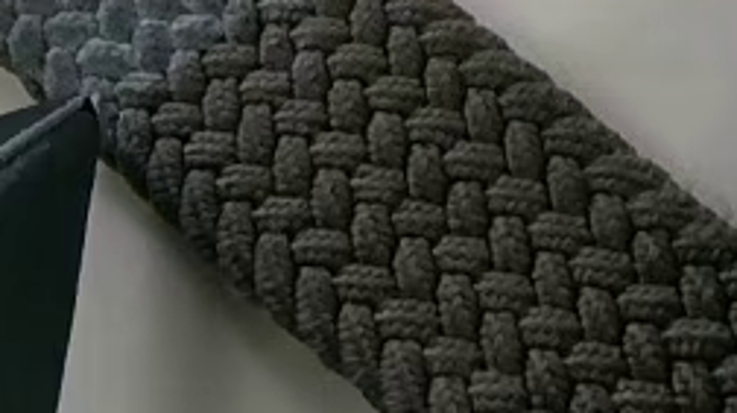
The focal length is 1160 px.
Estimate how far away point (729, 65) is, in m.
0.108
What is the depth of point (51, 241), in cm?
8.4
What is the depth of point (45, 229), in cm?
8.3
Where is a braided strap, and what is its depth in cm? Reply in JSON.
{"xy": [647, 391], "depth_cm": 8.4}
